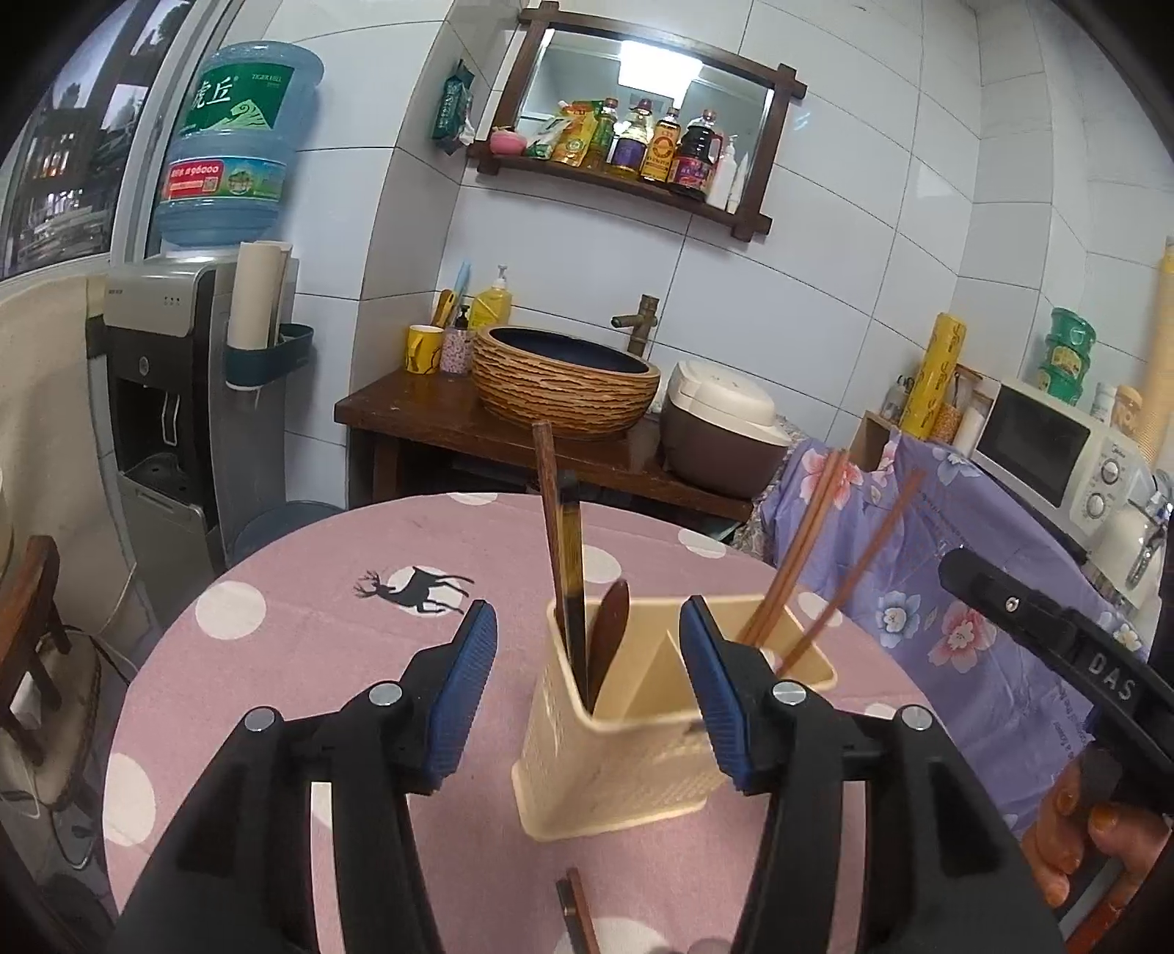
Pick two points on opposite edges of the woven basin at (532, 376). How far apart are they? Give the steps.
Actual size: about 33.6 cm
Edge pixels: (474, 358), (646, 410)
Apparent size = sqrt((646 - 474)^2 + (410 - 358)^2) = 180 px
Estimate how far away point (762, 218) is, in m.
0.91
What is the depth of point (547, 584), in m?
0.45
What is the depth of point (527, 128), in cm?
86.1
